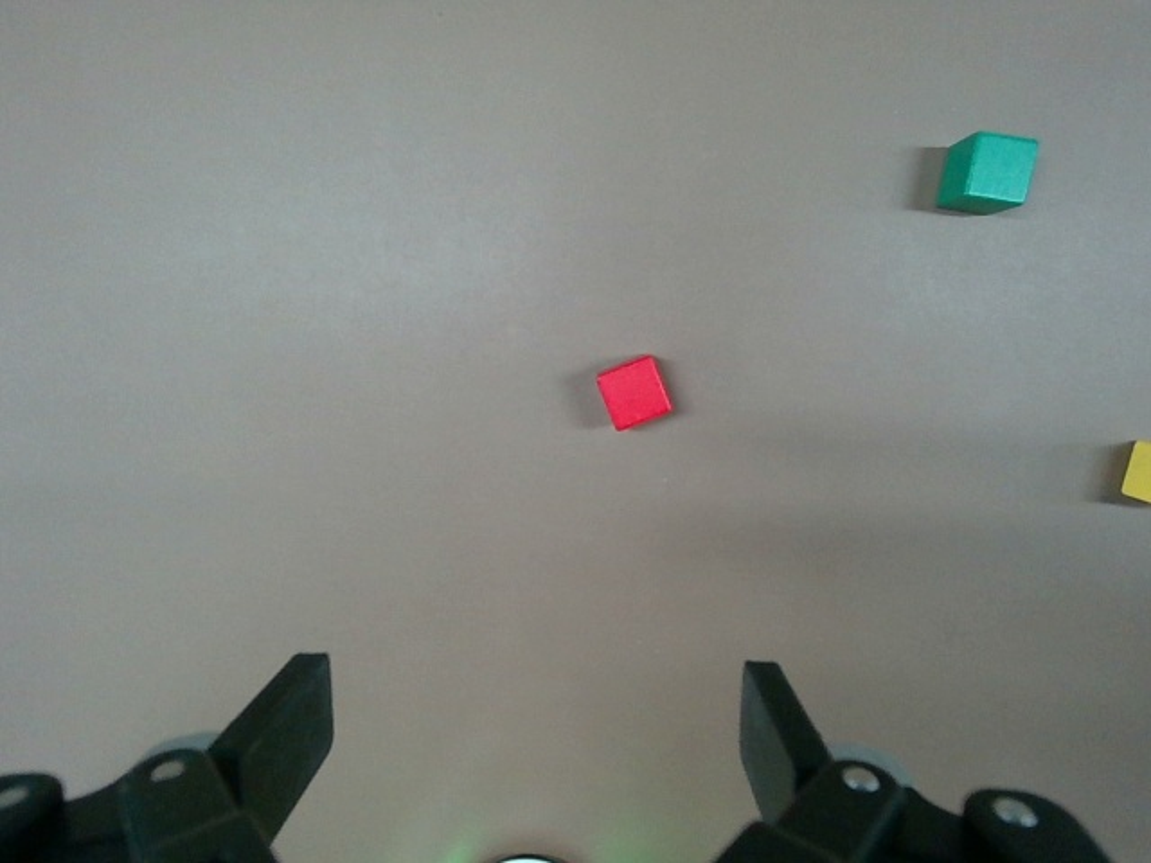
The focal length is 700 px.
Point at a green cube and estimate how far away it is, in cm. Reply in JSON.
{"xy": [990, 166], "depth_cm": 53.9}
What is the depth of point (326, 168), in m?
0.606
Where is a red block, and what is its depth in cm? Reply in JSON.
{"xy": [633, 391], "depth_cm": 57.8}
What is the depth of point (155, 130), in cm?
60.6
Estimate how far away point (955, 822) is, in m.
0.102
